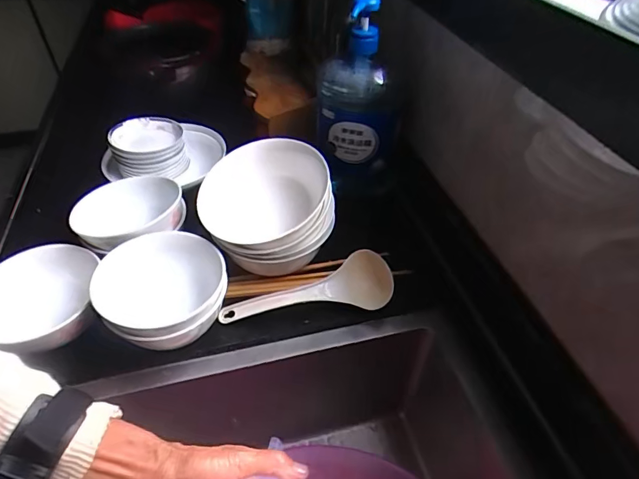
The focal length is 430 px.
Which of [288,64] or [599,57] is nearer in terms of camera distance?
[599,57]

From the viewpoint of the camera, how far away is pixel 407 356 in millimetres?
610

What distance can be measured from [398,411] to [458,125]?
41.1 cm

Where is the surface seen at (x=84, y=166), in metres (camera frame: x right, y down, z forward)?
(-0.595, -0.185, 1.091)

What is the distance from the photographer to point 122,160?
0.607m

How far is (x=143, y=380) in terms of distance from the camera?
1.476ft

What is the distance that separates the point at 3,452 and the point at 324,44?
2.312 feet

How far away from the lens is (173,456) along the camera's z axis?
328 mm

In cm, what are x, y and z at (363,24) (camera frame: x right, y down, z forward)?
(5.6, -27.2, 53.7)

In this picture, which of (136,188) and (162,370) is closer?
(162,370)

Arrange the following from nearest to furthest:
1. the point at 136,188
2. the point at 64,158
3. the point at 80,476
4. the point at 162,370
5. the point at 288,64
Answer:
the point at 80,476
the point at 162,370
the point at 136,188
the point at 288,64
the point at 64,158

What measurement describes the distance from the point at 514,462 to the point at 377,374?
21.1 centimetres

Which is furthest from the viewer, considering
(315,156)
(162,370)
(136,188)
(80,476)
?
(136,188)

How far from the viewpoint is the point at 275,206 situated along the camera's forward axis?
55.7cm

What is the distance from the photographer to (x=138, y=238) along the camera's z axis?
0.474 metres

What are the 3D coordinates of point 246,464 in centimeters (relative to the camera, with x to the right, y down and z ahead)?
(-5.5, 17.1, 33.1)

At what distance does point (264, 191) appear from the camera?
0.560m

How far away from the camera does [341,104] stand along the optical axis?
57.0 centimetres

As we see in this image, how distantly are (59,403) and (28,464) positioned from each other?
0.129ft

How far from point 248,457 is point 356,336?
0.192 metres

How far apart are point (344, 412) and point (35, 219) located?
98.9cm

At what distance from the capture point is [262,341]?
484 mm
